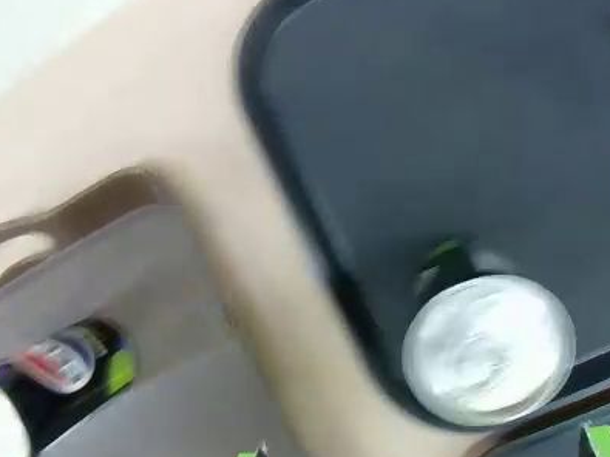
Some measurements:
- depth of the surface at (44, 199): 13.1 inches
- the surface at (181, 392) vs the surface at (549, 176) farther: the surface at (181, 392)
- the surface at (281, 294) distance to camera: 12.1 inches
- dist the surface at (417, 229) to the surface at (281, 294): 3.3 inches
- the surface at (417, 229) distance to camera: 11.3 inches
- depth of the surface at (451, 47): 10.7 inches
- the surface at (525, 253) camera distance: 10.9 inches
